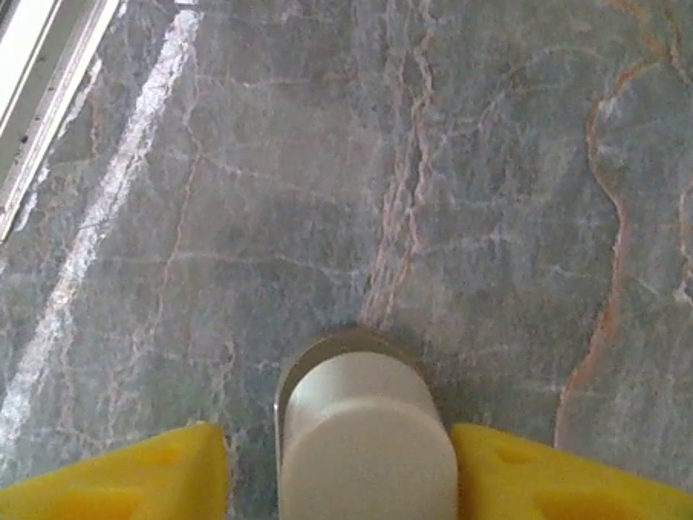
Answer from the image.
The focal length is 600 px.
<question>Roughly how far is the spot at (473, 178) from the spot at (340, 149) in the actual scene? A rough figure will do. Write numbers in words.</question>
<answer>one inch</answer>
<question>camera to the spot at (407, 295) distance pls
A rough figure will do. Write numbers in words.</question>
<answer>five inches</answer>
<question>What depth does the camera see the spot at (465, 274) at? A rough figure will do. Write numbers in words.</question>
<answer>five inches</answer>
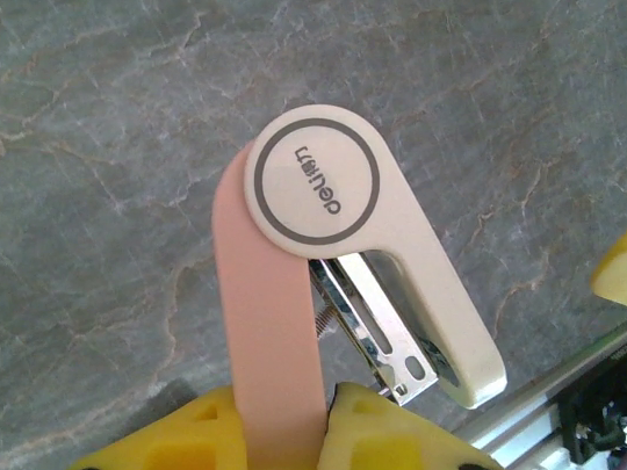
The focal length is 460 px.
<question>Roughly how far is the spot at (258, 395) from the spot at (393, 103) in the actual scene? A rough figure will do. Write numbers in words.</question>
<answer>nine inches</answer>
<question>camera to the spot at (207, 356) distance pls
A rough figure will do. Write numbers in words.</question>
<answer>nine inches</answer>
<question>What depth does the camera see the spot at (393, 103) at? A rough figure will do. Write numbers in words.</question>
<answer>eleven inches</answer>
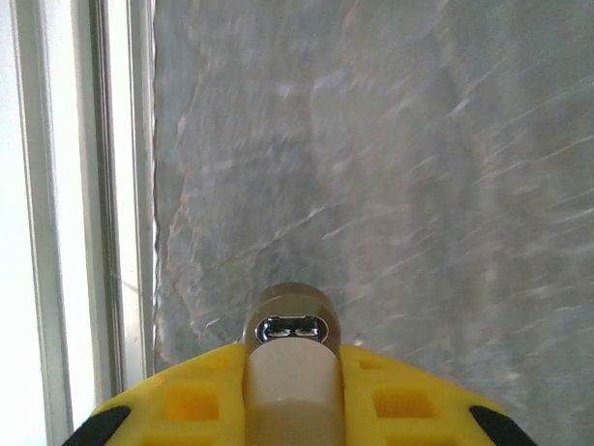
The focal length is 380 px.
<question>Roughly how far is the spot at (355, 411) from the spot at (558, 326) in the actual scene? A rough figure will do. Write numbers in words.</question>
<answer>five inches</answer>
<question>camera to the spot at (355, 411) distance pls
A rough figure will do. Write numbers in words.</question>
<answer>three inches</answer>
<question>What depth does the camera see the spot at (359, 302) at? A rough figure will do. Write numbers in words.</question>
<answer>six inches</answer>
